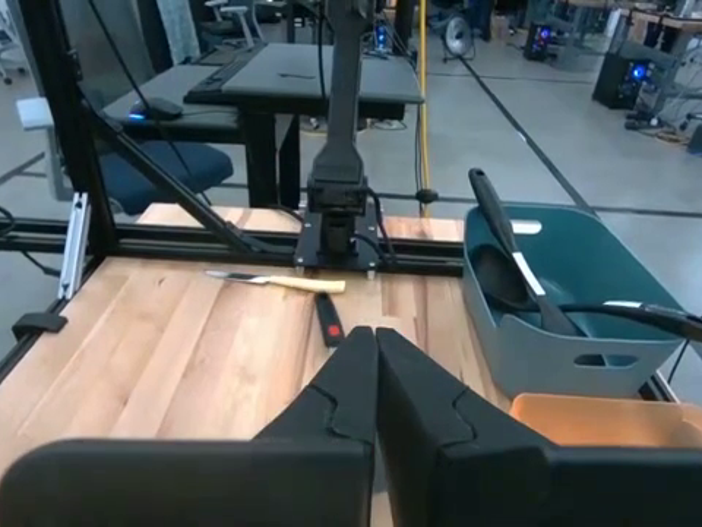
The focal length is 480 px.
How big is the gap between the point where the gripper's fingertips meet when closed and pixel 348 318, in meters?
0.526

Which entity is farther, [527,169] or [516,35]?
[516,35]

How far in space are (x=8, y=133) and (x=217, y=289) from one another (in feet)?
12.378

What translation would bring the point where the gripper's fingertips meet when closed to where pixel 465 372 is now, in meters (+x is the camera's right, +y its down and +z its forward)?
(0.128, 0.109, 0.452)

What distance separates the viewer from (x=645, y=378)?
1.603ft

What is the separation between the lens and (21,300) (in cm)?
187.8

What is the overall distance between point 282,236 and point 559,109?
4784mm

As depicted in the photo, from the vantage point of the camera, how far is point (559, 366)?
470mm

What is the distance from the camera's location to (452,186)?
10.215ft

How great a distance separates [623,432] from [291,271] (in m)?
0.461

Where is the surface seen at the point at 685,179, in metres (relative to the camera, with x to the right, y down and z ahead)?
(2.342, -0.589, 3.383)

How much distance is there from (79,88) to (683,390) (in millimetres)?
2020

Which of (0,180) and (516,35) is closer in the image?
(0,180)

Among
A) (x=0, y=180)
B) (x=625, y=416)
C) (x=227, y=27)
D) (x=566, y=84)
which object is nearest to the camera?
(x=625, y=416)

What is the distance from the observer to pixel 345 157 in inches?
25.82

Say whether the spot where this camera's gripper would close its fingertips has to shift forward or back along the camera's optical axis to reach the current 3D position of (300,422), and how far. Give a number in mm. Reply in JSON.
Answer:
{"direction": "back", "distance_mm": 47}

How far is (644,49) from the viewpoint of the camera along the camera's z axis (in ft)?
14.779

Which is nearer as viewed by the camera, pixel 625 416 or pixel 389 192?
pixel 625 416

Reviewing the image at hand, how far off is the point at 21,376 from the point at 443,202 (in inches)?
102.45

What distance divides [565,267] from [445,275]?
0.169 meters

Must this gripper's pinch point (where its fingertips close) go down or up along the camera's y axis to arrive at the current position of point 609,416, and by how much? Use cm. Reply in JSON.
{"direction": "down", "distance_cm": 12.7}

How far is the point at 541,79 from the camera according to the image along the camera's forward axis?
5.742 m

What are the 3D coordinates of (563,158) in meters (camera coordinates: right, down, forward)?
(1.600, -0.787, 3.622)

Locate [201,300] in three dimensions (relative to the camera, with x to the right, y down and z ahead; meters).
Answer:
(-0.207, 0.051, 0.646)

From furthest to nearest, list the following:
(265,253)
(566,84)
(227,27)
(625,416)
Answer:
(566,84)
(227,27)
(265,253)
(625,416)

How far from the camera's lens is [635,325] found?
0.512 m

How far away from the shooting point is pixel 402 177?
3.176m
